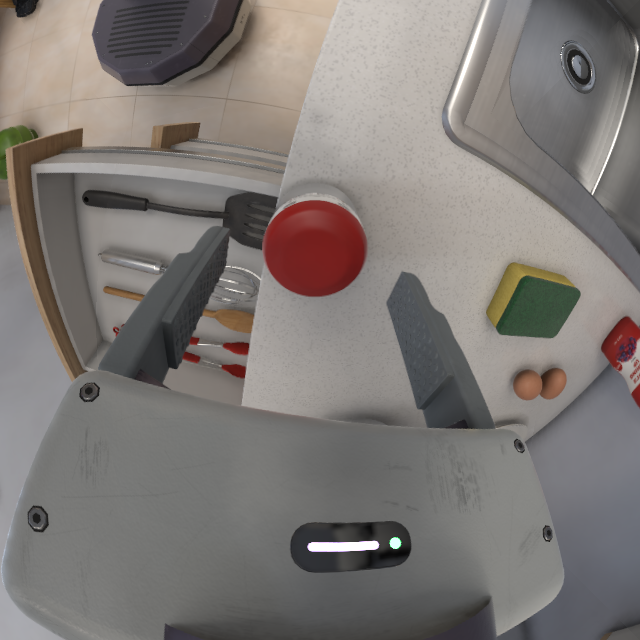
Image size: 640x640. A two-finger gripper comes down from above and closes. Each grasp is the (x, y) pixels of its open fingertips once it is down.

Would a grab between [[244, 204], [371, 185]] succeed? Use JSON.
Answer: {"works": false, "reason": "slips"}

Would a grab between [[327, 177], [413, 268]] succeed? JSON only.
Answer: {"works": false, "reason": "slips"}

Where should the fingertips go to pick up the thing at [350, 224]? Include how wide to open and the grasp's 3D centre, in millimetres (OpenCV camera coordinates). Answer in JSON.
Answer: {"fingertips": [[250, 235], [379, 237]], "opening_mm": 83, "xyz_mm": [-3, -54, 177]}

